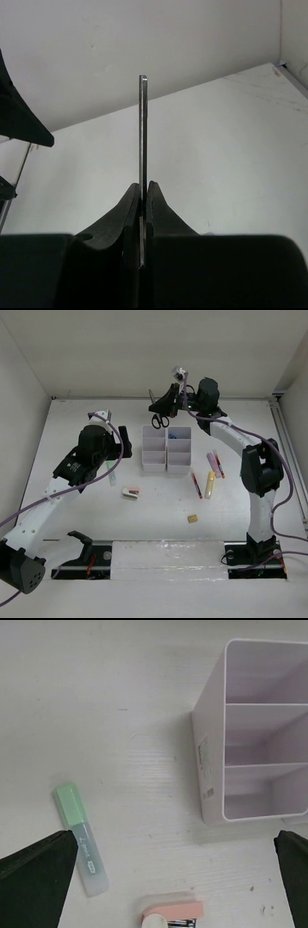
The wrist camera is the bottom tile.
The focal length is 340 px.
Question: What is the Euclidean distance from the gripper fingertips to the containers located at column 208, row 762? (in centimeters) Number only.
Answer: 20.3

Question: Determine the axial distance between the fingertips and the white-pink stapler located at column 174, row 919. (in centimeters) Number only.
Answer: 3.9

